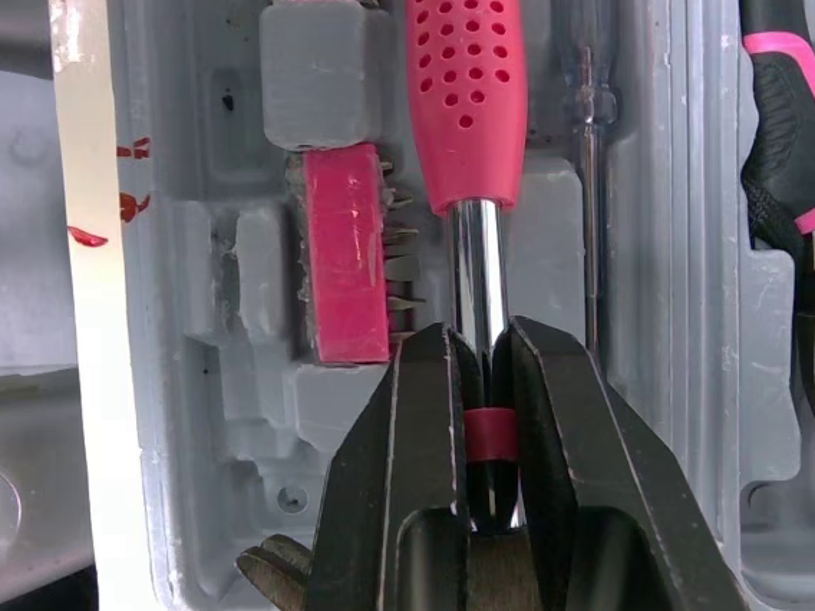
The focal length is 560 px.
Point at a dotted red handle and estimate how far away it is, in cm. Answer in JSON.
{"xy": [467, 46], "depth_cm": 10.1}
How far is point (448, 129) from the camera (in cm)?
10.1
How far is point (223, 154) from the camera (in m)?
0.127
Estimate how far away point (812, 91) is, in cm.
11.3
